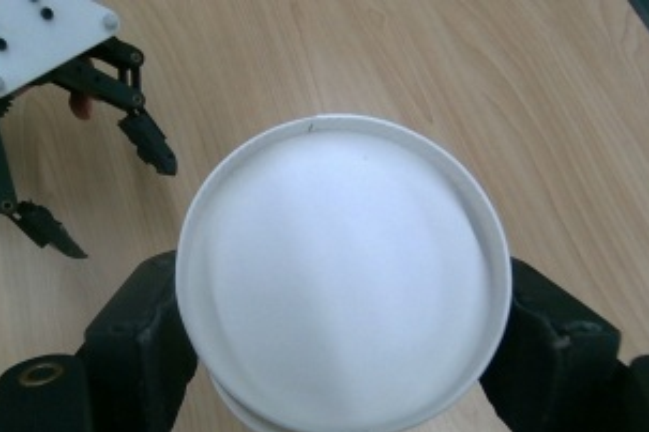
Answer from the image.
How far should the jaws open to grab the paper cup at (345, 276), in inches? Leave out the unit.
2.2
